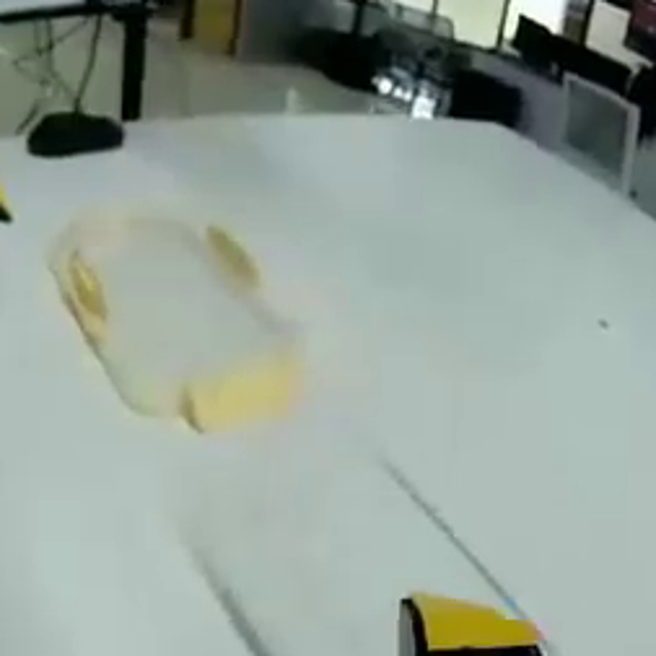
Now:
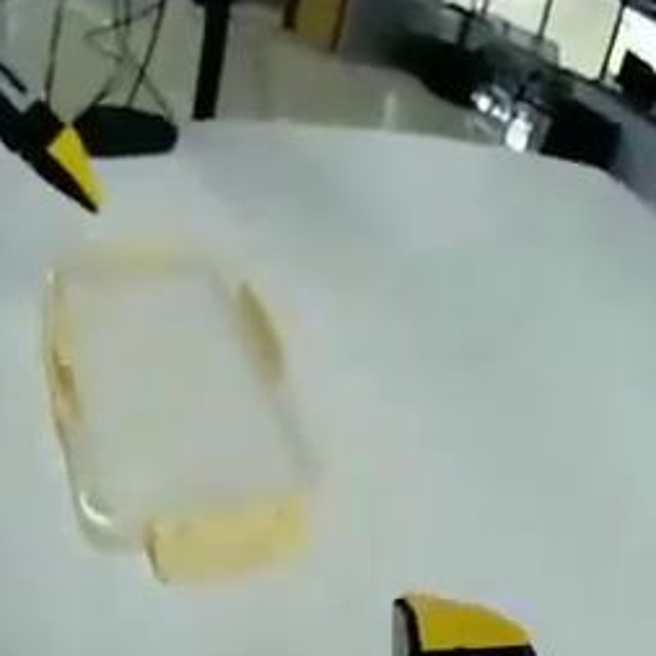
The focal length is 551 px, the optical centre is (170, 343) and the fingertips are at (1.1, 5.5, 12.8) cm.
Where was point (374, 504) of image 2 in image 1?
[350, 362]
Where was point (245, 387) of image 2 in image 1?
[230, 296]
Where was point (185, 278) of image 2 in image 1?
[162, 230]
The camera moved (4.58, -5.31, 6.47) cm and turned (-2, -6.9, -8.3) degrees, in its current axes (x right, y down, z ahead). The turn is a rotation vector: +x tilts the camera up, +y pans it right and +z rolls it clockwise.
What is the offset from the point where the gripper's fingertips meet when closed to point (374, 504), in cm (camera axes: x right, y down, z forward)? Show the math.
Match in image 1: (350, 362)
Lens distortion: too large to triangulate
Depth ≈ 22.6 cm
Right of the camera ≈ 9.1 cm
Down from the camera ≈ 7.1 cm
Offset = (right, down, depth) - fingertips = (9.1, 7.1, 22.6) - (1.1, 5.5, 12.8) = (8.0, 1.6, 9.8) cm
Between the fingers? no
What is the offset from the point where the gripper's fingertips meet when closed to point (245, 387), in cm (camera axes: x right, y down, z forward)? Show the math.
Match in image 1: (230, 296)
Lens distortion: small
Corrected for the turn = (230, 296) rotated by (2, 6.9, 8.3) degrees = (306, 290)
Disparity in y = 290 - 387 = -97 px
Pixels from centre = 290 - 343 = -53 px
Depth = (focal length × move down - pixels from centre × move ahead) / disparity = (551 × (-5.31) - (-53) × 6.47) / (-97) = (-2925.81 - (-342.91)) / (-97) = -2582.9 / (-97) = 26.6 cm
Right of the camera = (x - centre x) × depth / focal length = (245 - 170) × 26.6 / 551 = 3.6 cm
Down from the camera = (y - centre y) × depth / focal length = (387 - 343) × 26.6 / 551 = 2.1 cm
Offset = (right, down, depth) - fingertips = (3.6, 2.1, 26.6) - (1.1, 5.5, 12.8) = (2.5, -3.4, 13.8) cm
Between the fingers? no
